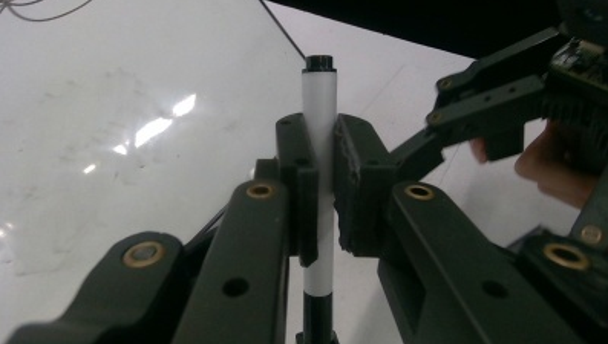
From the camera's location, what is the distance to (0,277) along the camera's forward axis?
14.2 centimetres

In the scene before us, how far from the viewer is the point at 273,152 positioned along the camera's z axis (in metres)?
0.239

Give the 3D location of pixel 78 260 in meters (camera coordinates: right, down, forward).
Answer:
(-0.111, 0.044, 0.159)

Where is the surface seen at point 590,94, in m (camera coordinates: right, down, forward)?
(0.111, -0.030, 0.130)

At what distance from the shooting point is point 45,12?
0.174m

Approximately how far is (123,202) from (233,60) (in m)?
0.124

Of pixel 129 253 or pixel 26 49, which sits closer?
pixel 129 253

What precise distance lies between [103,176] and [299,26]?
35.7 cm

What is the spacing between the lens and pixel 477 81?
18.8cm

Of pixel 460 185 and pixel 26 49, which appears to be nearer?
pixel 26 49

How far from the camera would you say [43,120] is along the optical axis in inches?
6.47

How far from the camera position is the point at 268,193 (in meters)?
0.079

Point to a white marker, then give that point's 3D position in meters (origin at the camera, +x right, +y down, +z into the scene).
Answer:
(319,106), at (0.005, -0.020, 0.103)

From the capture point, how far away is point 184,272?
6.6 cm

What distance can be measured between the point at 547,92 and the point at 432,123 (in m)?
0.047

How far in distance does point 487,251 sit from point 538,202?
246 millimetres

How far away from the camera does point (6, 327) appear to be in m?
0.139

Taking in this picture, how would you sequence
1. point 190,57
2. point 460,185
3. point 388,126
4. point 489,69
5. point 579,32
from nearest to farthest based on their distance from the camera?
point 579,32 < point 489,69 < point 190,57 < point 460,185 < point 388,126
